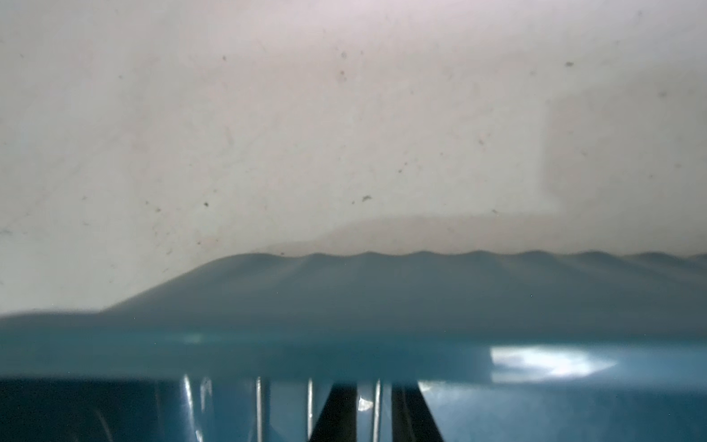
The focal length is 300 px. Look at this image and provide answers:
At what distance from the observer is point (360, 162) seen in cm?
9.2

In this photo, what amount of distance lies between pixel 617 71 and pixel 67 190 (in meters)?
0.173

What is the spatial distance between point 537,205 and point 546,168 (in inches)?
0.42

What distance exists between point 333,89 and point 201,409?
11.5 cm

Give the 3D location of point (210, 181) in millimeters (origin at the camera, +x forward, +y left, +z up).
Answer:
(100, 45, 12)

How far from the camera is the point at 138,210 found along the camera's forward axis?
10.6cm

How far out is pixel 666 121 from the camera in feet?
0.253

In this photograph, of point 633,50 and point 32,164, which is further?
point 32,164

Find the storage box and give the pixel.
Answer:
(415, 308)

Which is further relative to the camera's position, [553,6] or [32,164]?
[32,164]

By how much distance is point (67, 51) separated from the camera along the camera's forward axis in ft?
0.323

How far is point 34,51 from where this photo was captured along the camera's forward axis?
0.328 ft

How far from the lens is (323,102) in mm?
90

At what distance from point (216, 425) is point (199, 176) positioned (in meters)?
0.085

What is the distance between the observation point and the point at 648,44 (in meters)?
0.074

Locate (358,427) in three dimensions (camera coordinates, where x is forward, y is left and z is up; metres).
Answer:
(0.107, -0.002, -0.067)

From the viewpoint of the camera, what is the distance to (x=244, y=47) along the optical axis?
9.0 cm

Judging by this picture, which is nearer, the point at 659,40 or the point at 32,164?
the point at 659,40
